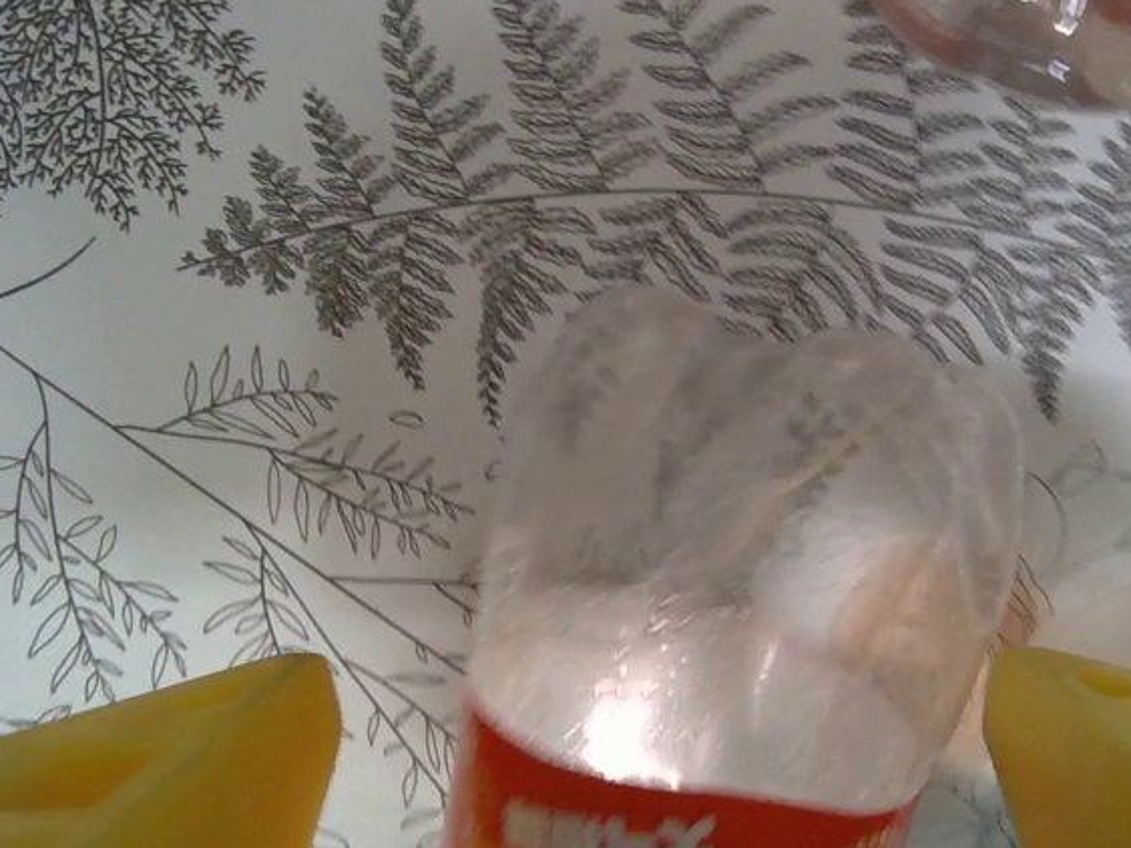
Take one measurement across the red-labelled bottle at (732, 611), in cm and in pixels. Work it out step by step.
True span: about 8.4 cm
Opposite edges: (483, 576), (986, 647)
Span in the image = sqrt((986 - 483)^2 + (647 - 576)^2) = 508 px
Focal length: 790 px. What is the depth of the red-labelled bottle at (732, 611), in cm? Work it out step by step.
Depth = focal length * true span / span in the image = 790 * 8.4 / 508 = 13.1 cm
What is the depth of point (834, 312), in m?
0.127
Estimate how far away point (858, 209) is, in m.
0.126
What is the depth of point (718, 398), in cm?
12.6
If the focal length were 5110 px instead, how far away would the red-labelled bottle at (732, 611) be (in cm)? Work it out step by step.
Depth = focal length * true span / span in the image = 5110 * 8.4 / 508 = 84.5 cm
